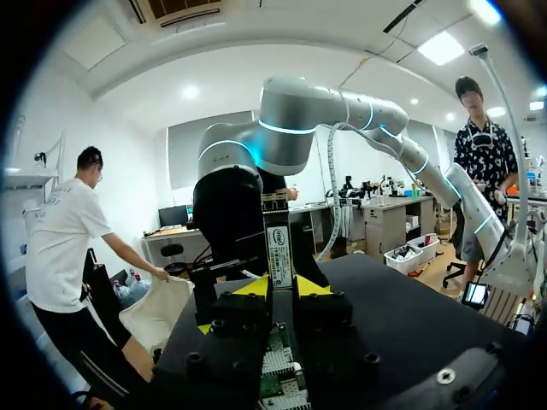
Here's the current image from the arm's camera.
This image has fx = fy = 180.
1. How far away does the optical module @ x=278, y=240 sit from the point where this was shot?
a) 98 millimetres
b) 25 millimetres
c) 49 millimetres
a) 98 millimetres
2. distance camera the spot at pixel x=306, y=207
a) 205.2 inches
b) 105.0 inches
b) 105.0 inches
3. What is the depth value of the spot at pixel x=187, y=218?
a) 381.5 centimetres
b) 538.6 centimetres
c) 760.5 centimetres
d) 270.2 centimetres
d) 270.2 centimetres
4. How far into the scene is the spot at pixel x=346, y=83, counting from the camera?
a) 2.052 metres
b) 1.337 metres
a) 2.052 metres
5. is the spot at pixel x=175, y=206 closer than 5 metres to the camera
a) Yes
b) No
a) Yes
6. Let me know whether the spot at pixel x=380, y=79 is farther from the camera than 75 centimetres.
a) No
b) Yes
b) Yes
